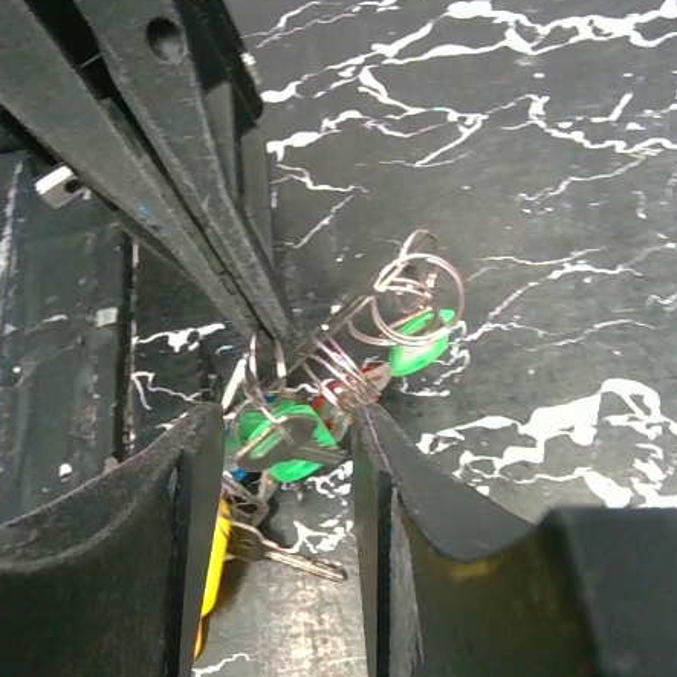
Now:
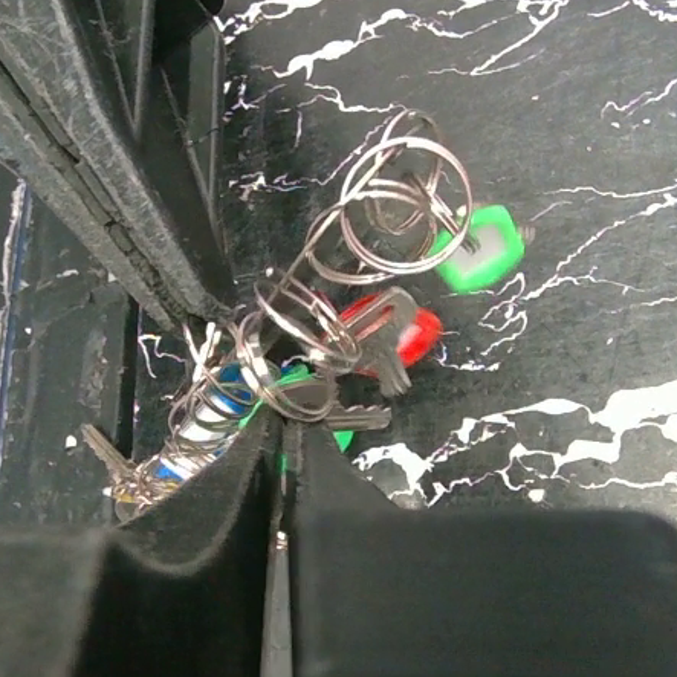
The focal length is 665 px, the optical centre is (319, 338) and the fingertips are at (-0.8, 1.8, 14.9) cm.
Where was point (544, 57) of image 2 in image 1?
[472, 157]
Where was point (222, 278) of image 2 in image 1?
[292, 313]
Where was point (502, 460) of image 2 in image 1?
[455, 465]
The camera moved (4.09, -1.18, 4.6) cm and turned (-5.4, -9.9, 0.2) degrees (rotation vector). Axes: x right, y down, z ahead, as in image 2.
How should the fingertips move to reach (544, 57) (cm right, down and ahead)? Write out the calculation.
Same point in image 1: (472, 157)
Lens distortion: small
With the camera's turn undone = (472, 157) rotated by (5.4, 9.9, -0.2) degrees = (606, 74)
Parallax in x = 606 - 544 = 62 px
Pixels from centre = 606 - 319 = 287 px
Depth = (focal length * move right - pixels from centre * move ahead) / parallax = (665 * 4.09 - 287 * 4.6) / 62 = (2719.85 - 1320.2) / 62 = 1399.65 / 62 = 22.6 cm
Right of the camera = (x - centre x) * depth / focal length = (544 - 319) * 22.6 / 665 = 7.6 cm
Down from the camera = (y - centre y) * depth / focal length = (57 - 338) * 22.6 / 665 = -9.5 cm
From the fingertips = (right, down, depth) - fingertips = (7.6, -9.5, 22.6) - (-0.8, 1.8, 14.9) = (8.4, -11.3, 7.7) cm
Between the fingers? no
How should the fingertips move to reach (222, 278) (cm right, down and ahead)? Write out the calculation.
Same point in image 1: (292, 313)
Lens distortion: small
With the camera's turn undone = (292, 313) rotated by (5.4, 9.9, -0.2) degrees = (408, 249)
Parallax in x = 408 - 222 = 186 px
Pixels from centre = 408 - 319 = 89 px
Depth = (focal length * move right - pixels from centre * move ahead) / parallax = (665 * 4.09 - 89 * 4.6) / 186 = (2719.85 - 409.4) / 186 = 2310.45 / 186 = 12.4 cm
Right of the camera = (x - centre x) * depth / focal length = (222 - 319) * 12.4 / 665 = -1.8 cm
Down from the camera = (y - centre y) * depth / focal length = (278 - 338) * 12.4 / 665 = -1.1 cm
From the fingertips = (right, down, depth) - fingertips = (-1.8, -1.1, 12.4) - (-0.8, 1.8, 14.9) = (-1.0, -2.9, -2.5) cm
Between the fingers? no
